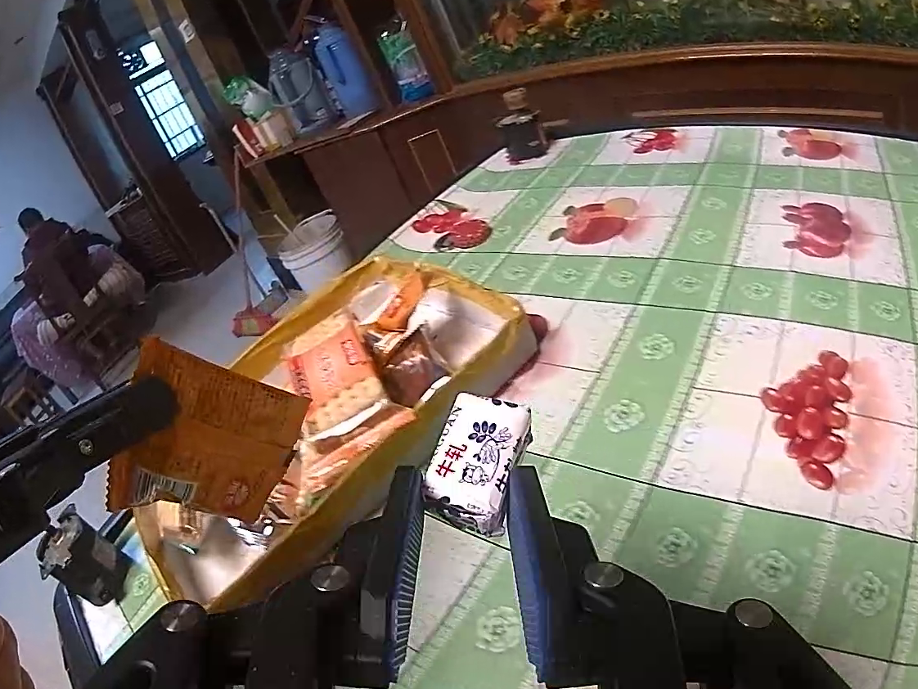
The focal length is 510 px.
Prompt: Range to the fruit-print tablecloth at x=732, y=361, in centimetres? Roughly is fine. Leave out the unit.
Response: 27

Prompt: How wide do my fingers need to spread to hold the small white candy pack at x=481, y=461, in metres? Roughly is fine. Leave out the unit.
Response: 0.02

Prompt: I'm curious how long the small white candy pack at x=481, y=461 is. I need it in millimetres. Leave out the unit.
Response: 32

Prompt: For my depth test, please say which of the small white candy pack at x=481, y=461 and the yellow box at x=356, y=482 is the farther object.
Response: yellow box

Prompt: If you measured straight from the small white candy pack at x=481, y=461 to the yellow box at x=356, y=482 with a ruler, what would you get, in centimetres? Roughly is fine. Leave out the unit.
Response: 17

